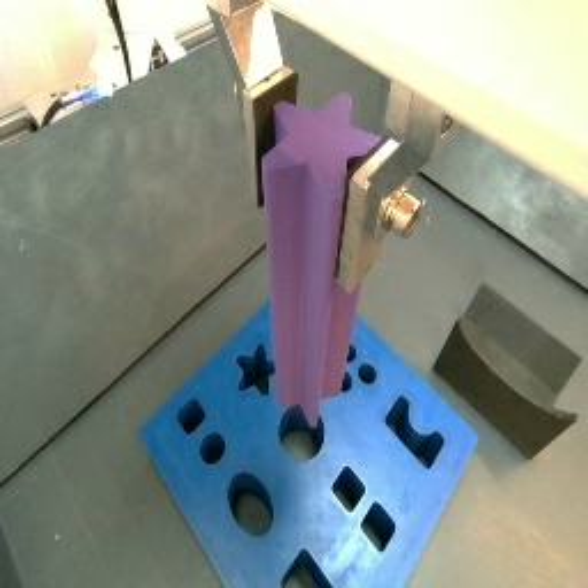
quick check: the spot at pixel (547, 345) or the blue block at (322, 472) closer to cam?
The blue block at (322, 472).
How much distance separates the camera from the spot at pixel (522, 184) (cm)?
That's 55 cm.
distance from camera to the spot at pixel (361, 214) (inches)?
Maybe 5 in.
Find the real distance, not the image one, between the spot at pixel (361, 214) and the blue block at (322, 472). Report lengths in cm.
Best guess: 24 cm.
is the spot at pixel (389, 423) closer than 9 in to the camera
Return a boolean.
false
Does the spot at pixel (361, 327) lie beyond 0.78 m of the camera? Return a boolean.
false
